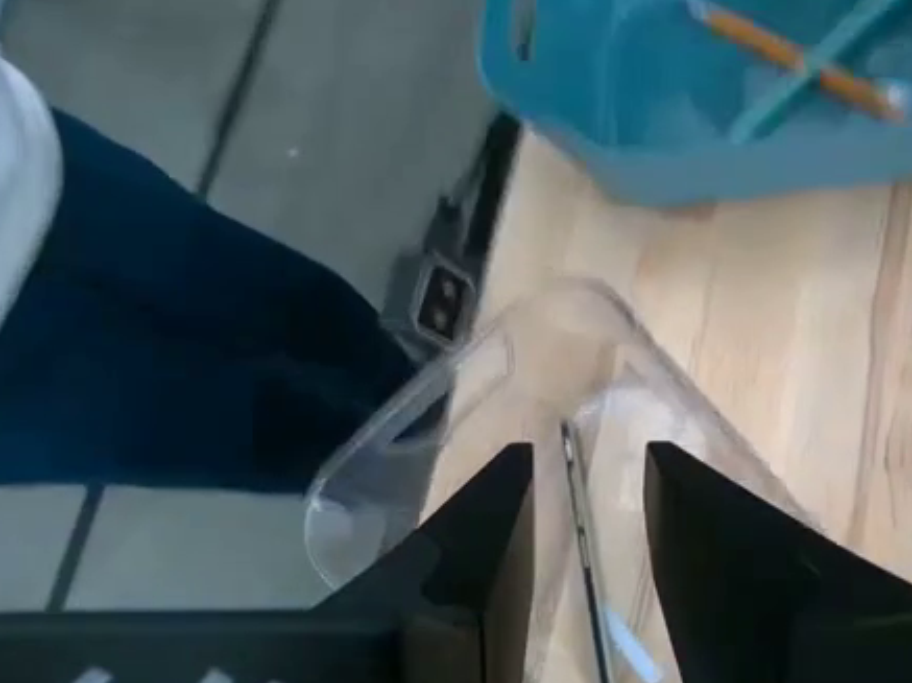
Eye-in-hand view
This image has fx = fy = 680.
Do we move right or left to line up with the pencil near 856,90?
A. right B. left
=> A.
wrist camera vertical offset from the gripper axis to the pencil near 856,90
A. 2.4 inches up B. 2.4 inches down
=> A.
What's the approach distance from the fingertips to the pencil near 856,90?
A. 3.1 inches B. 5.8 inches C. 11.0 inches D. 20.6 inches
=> C.
